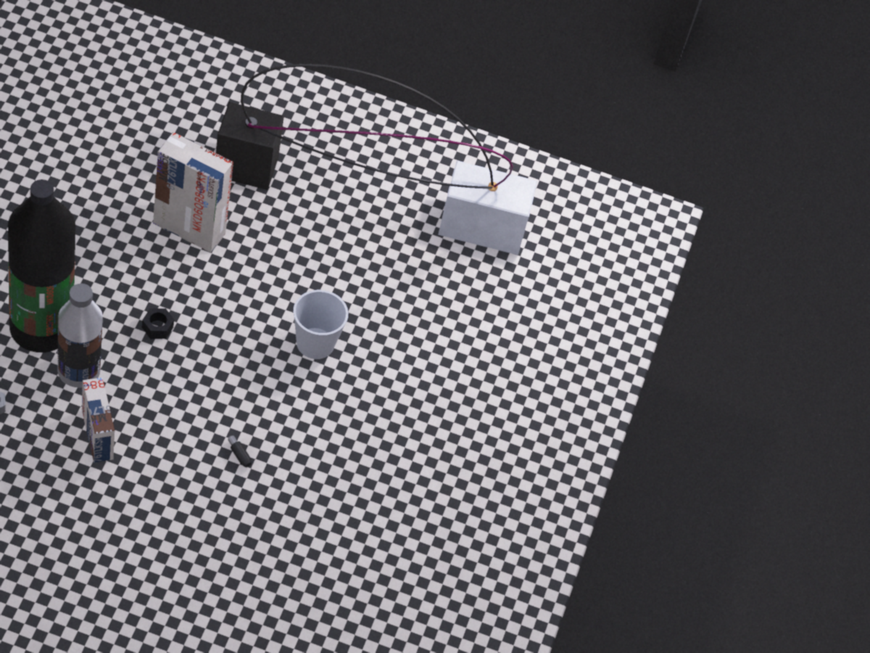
camera depth of point 431,182 ... 3.25 m
the bottle at 79,337 depth from viewpoint ... 3.14 m
est. distance point 557,217 to the box at 192,191 ... 0.57 m
the box at 192,191 depth value ... 3.32 m
camera range to the cup at 319,322 ... 3.34 m
point 283,48/point 251,278 closer to camera ... point 251,278
depth at point 433,21 ... 4.56 m
point 272,138 camera depth ... 3.41 m
